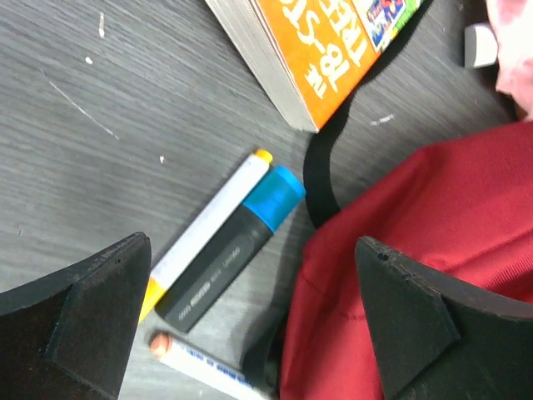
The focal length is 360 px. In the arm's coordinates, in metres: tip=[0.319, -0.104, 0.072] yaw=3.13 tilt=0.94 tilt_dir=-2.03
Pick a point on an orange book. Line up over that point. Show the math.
Orange book: at (311, 43)
Where the gripper would land: (205, 231)
Error right in the image ~ 0.044 m
Error up in the image ~ 0.096 m
Image right, in the arm's axes = (cos(yaw), sin(yaw)) = (cos(3.13), sin(3.13)) = (-1.000, 0.012)
Image up, in the arm's axes = (-sin(yaw), cos(yaw)) = (-0.012, -1.000)
Move = error right * image right + error up * image up = 0.044 * (-1.000, 0.012) + 0.096 * (-0.012, -1.000) = (-0.045, -0.095) m
New position = tip + move = (0.319, -0.104) + (-0.045, -0.095) = (0.274, -0.199) m
Length of the move = sqrt((-0.045)**2 + (-0.095)**2) = 0.105 m
Lined up to begin with (within 0.02 m)? 0.105 >= 0.02, so no
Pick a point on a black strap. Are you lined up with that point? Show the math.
Black strap: at (261, 356)
Where the gripper would land: (205, 231)
Error right in the image ~ 0.033 m
Error up in the image ~ -0.077 m
Image right, in the arm's axes = (cos(yaw), sin(yaw)) = (cos(3.13), sin(3.13)) = (-1.000, 0.012)
Image up, in the arm's axes = (-sin(yaw), cos(yaw)) = (-0.012, -1.000)
Move = error right * image right + error up * image up = 0.033 * (-1.000, 0.012) + (-0.077) * (-0.012, -1.000) = (-0.032, 0.077) m
New position = tip + move = (0.319, -0.104) + (-0.032, 0.077) = (0.287, -0.027) m
Length of the move = sqrt((-0.032)**2 + 0.077**2) = 0.083 m
Lined up (within 0.02 m)? 0.083 >= 0.02, so no
